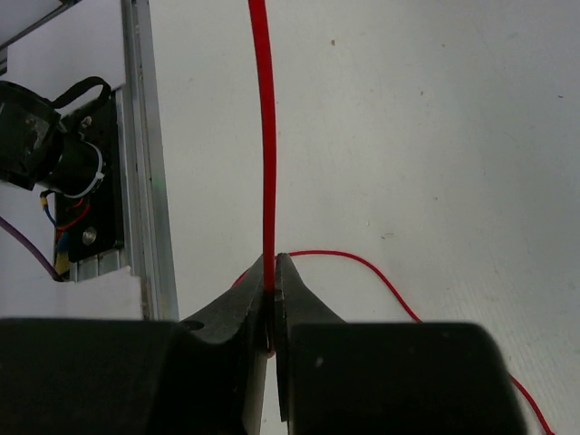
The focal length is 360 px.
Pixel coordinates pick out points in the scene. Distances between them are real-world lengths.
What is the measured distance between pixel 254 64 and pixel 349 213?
0.648 ft

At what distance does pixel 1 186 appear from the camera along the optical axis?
0.480 meters

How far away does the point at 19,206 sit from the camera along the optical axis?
17.95 inches

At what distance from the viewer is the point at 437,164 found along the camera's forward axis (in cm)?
28.1

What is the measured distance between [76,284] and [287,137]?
280 mm

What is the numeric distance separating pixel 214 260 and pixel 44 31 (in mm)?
490

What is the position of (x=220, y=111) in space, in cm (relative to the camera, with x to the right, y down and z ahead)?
(-7.4, -11.7, 37.4)

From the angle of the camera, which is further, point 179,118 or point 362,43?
point 179,118

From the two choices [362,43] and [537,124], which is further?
[362,43]

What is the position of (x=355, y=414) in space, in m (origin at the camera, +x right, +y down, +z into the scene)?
(0.006, 0.016, 0.030)

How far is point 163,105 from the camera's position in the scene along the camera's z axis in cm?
40.7

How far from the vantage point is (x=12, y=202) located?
0.463 m

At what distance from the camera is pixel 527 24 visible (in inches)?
11.12

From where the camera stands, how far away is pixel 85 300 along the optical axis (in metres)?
0.375

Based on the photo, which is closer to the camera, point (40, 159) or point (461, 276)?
point (461, 276)

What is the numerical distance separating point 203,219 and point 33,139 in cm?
16.4

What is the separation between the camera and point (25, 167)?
1.029 ft
